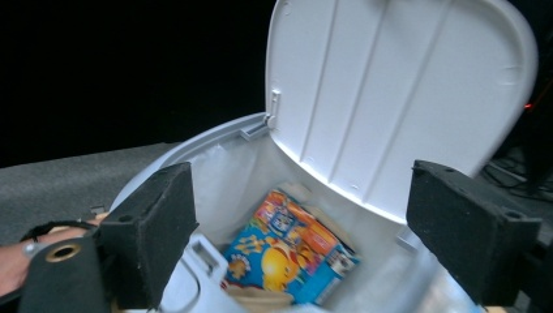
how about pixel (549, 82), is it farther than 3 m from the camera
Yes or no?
no
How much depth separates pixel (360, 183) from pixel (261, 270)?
roughly 0.09 m
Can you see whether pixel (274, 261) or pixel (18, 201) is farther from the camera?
pixel (18, 201)
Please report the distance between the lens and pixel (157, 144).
roughly 1.32 m
